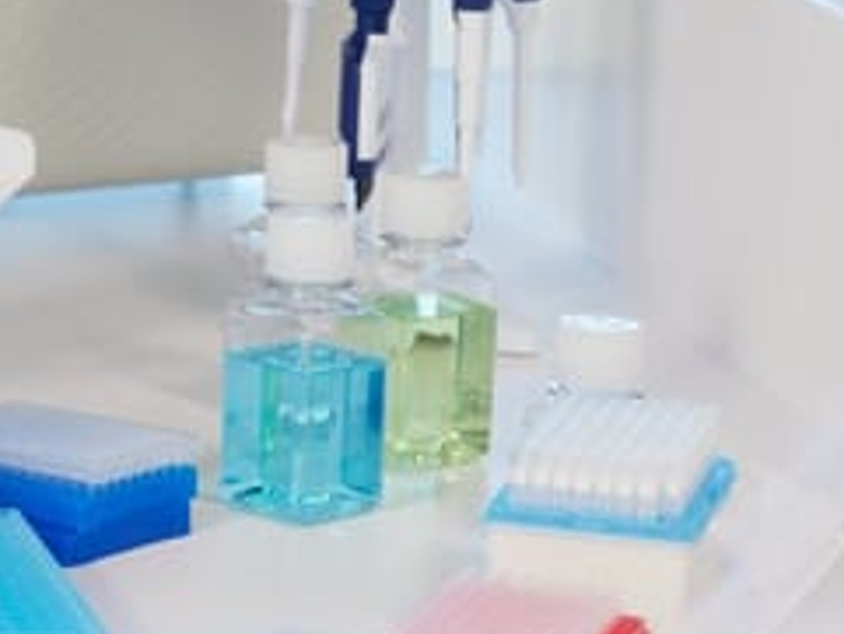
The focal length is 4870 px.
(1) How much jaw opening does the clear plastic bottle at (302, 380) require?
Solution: Approximately 7.4 centimetres
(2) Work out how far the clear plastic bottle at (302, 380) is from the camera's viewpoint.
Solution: Approximately 226.9 centimetres
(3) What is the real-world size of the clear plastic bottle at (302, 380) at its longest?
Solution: Approximately 14.5 centimetres
